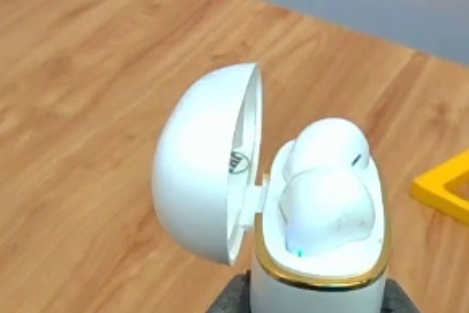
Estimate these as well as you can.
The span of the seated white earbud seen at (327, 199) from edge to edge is 14 millimeters.
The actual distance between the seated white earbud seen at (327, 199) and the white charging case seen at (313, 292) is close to 15 millimeters.
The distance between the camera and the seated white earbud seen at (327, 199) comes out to 109 millimeters.
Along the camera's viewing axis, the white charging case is 105 millimeters out.
